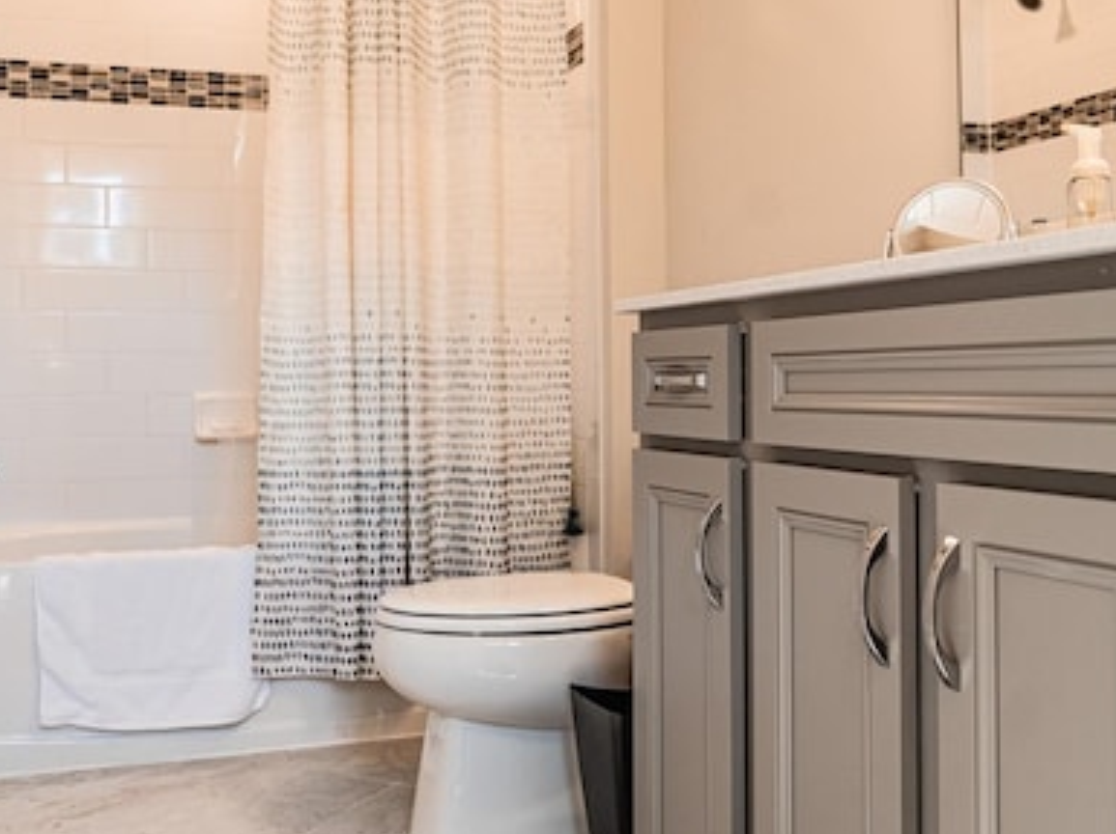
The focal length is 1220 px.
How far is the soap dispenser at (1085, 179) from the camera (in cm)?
157.9
